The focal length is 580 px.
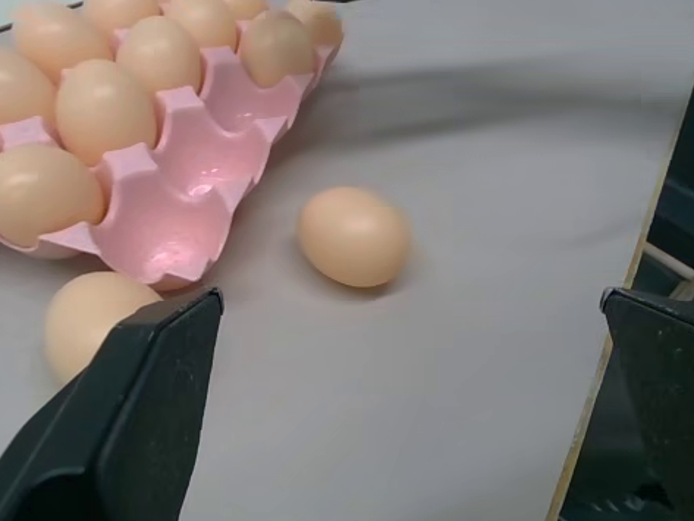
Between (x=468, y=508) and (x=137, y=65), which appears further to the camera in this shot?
(x=137, y=65)

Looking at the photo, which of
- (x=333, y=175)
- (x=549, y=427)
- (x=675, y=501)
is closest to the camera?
(x=675, y=501)

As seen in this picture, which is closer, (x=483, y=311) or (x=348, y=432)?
(x=348, y=432)

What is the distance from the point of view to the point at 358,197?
9.18 inches

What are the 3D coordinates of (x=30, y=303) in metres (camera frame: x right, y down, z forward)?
(-0.118, 0.016, 0.215)

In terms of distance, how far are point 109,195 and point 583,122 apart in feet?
0.952

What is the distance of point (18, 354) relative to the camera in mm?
199

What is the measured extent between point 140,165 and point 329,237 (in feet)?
0.257

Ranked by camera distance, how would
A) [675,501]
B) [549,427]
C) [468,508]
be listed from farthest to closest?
1. [549,427]
2. [468,508]
3. [675,501]

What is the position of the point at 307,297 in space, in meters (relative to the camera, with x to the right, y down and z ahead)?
(-0.016, 0.015, 0.236)

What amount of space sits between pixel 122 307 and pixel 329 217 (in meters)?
0.085

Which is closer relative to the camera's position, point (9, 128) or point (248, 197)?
point (9, 128)

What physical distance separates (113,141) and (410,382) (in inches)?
5.97

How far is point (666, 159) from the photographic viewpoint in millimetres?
357

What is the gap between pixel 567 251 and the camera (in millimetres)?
279

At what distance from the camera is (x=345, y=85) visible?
358 mm

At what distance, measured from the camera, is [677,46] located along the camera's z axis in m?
0.488

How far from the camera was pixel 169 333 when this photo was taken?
77 millimetres

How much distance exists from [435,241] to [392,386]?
0.275ft

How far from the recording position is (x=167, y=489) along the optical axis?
7.6 centimetres

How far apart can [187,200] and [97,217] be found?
0.034 m

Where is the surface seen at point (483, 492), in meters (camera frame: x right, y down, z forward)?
(0.045, 0.077, 0.187)

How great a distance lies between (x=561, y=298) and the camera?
0.256 meters
